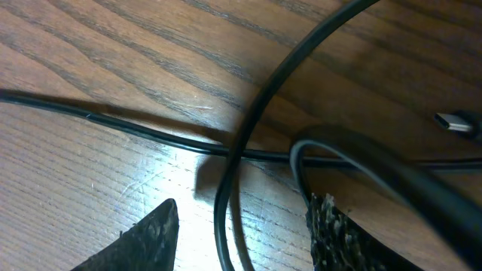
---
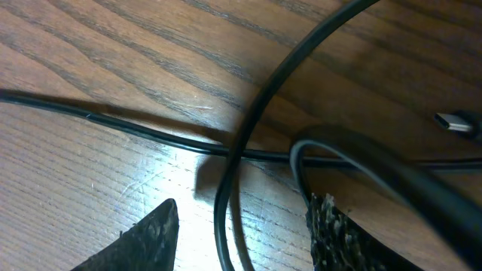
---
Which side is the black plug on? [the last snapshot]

right

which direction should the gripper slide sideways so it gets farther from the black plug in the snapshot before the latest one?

left

